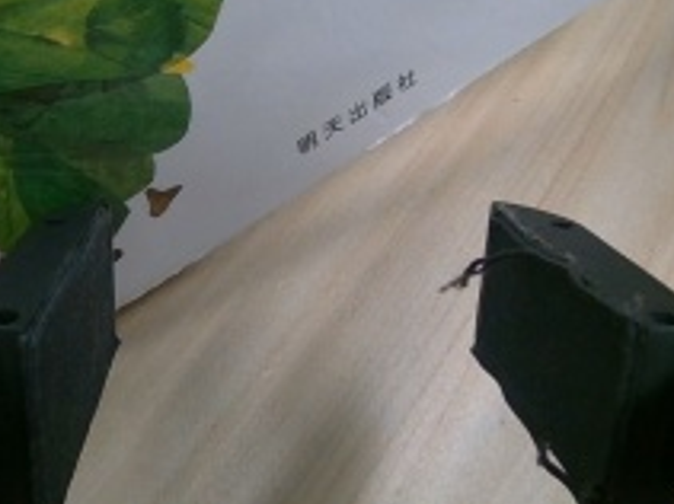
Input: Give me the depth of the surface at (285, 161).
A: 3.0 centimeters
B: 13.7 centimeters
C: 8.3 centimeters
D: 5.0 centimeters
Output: B
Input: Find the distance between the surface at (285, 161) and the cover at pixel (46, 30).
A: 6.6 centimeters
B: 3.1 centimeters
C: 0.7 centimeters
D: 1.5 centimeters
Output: A
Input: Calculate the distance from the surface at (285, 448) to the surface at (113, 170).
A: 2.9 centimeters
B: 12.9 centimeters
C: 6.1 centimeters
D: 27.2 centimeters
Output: C
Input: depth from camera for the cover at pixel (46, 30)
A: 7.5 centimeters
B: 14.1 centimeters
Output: A
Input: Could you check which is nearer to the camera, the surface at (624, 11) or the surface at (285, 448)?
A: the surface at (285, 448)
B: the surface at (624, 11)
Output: A
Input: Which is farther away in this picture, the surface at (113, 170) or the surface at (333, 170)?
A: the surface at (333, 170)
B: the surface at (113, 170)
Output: A
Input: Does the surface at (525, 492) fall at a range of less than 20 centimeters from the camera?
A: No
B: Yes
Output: B
